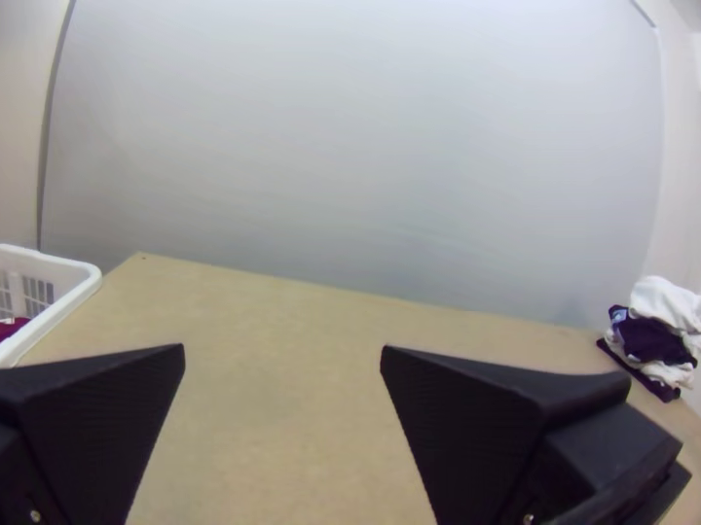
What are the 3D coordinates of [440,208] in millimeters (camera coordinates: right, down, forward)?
(197, -115, 704)

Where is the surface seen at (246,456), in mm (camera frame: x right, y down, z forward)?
(-63, 130, 189)

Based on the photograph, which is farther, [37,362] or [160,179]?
[160,179]

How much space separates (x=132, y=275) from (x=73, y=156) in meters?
0.454

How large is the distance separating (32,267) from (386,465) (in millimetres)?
542

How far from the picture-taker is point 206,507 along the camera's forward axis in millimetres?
142

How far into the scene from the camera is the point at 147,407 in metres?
0.070

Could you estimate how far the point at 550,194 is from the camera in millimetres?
738

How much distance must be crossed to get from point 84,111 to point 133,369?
2.541 ft

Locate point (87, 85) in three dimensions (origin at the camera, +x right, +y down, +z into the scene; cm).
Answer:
(-55.2, -40.8, 49.1)

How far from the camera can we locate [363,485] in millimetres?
195

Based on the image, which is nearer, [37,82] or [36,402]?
[36,402]

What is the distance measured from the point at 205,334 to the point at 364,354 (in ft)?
0.559

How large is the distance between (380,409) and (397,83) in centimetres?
59.5

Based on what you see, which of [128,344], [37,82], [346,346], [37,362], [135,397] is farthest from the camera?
[37,82]

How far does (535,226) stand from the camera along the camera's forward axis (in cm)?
75.6

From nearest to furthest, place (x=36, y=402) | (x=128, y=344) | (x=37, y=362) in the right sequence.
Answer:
(x=36, y=402)
(x=37, y=362)
(x=128, y=344)

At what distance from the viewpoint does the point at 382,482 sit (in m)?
0.201

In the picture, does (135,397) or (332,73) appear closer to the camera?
(135,397)

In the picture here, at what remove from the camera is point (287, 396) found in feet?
0.860

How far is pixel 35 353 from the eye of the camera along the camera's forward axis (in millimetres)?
180

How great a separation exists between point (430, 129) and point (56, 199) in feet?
2.835

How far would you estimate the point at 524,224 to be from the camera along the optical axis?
749 mm
